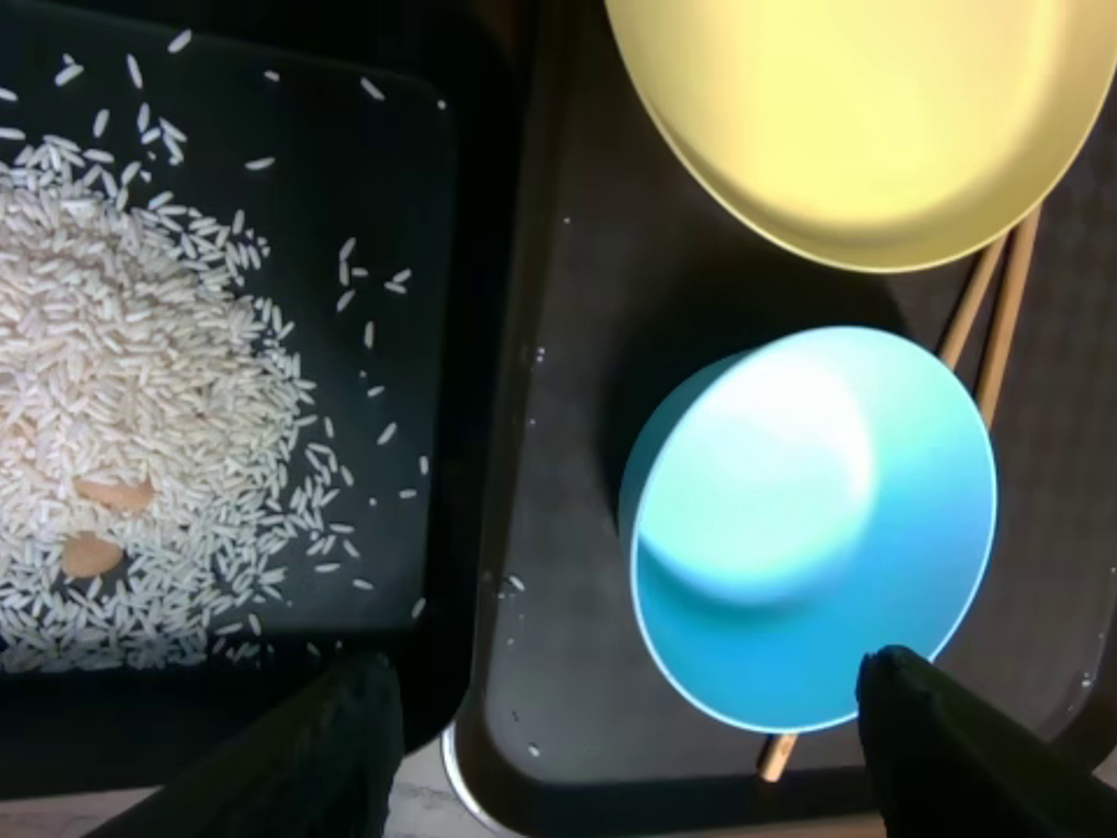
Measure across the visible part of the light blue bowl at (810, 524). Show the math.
Real size ≈ 11.5 cm
Edges: (632, 566), (997, 493)
Apparent size = √((997 − 632)² + (566 − 493)²) = 372 px
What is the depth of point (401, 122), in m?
0.202
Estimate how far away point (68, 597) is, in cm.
19.5
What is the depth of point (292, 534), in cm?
21.2
